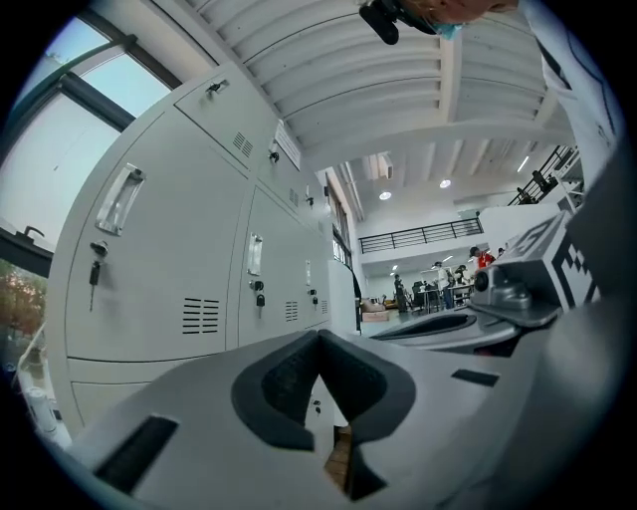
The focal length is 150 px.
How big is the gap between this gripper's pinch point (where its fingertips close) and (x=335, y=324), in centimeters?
77.9

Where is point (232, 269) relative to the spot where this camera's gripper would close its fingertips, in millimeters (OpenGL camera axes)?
(-186, 18, -182)

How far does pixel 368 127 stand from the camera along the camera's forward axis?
1.396m

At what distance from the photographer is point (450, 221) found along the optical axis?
201.45 inches

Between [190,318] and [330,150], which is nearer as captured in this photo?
[190,318]

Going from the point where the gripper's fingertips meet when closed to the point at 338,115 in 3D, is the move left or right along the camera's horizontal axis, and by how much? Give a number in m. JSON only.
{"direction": "right", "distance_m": 0.233}

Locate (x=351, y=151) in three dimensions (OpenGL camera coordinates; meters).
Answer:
(0.406, 1.178, -1.537)

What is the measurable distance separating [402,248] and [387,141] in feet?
17.890

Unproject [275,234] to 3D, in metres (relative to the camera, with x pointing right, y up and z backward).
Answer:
(-0.129, 0.056, -0.451)

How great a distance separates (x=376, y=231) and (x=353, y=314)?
19.633 ft

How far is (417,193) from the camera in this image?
5.681 meters

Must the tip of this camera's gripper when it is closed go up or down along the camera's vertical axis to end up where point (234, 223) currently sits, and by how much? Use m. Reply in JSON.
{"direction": "up", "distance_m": 0.120}

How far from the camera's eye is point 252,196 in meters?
0.378

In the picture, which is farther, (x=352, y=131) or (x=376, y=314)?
(x=376, y=314)

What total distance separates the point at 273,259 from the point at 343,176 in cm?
509.4

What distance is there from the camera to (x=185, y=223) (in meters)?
0.209

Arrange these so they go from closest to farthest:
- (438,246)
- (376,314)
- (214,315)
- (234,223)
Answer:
(214,315)
(234,223)
(376,314)
(438,246)

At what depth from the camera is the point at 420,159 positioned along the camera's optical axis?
405.5cm

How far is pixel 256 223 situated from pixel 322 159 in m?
1.676

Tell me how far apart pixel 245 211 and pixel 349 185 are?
544.3cm

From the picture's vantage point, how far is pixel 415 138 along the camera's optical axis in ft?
4.160

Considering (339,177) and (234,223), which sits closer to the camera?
(234,223)

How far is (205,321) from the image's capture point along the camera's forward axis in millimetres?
214

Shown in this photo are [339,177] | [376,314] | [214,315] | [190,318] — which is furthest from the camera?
[339,177]

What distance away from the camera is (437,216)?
5.332 meters

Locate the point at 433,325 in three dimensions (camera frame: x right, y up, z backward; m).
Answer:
(0.105, -0.066, -0.108)

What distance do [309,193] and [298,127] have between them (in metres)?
1.336
